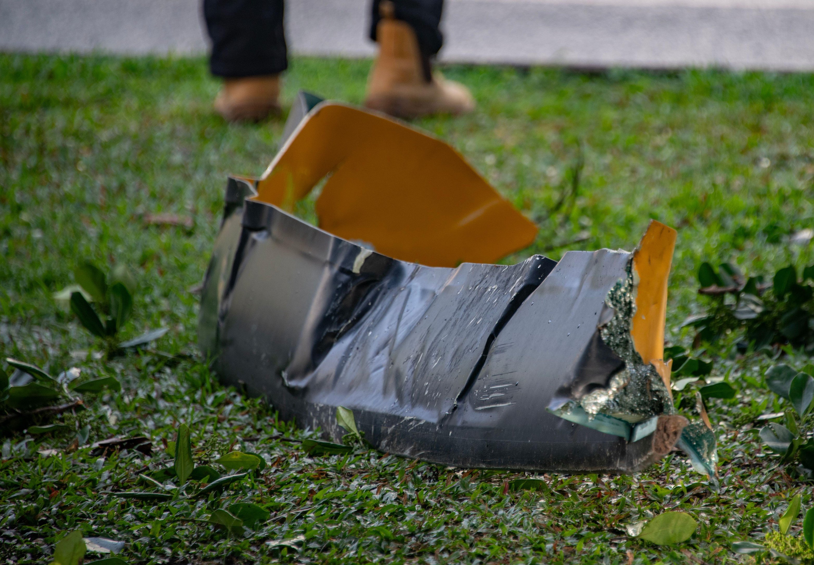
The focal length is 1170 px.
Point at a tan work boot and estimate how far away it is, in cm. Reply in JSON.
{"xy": [408, 76], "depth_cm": 313.9}
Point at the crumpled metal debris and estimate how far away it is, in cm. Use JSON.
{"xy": [434, 319], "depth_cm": 148.5}
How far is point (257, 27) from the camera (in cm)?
299.5
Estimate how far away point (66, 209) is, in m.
2.492
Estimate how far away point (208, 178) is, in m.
2.699
